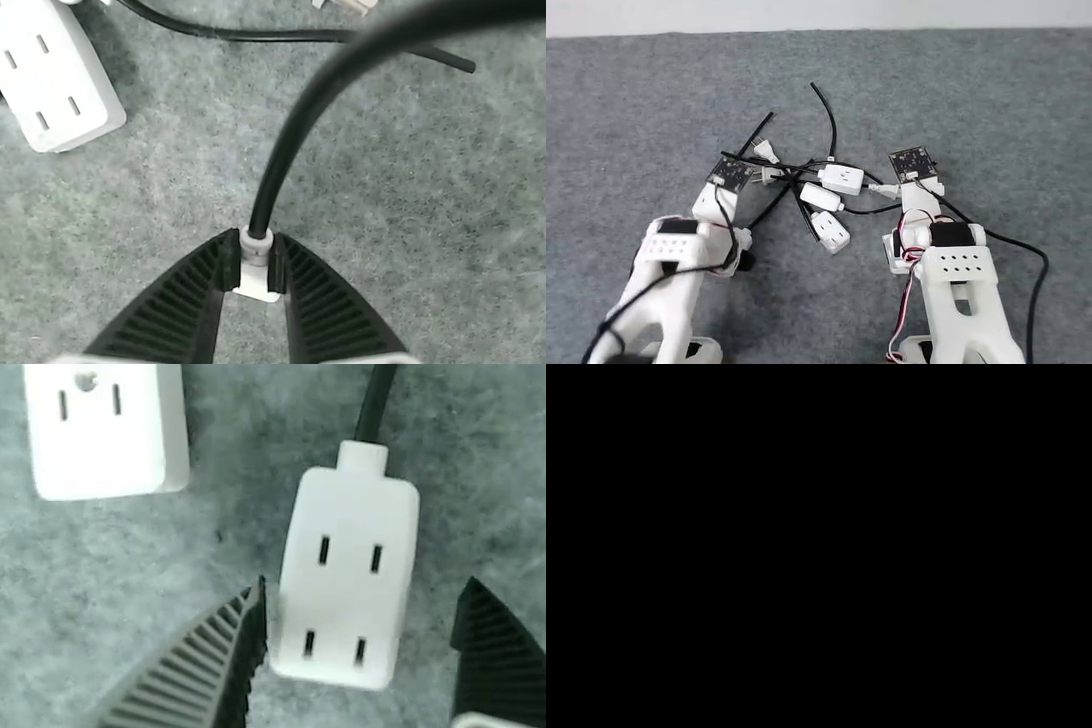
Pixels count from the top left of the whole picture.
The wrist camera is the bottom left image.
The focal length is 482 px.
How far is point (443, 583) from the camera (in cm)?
12.9
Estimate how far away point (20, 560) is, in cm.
13.4
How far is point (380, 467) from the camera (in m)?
0.110
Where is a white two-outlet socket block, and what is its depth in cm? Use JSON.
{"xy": [347, 583], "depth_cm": 10.9}
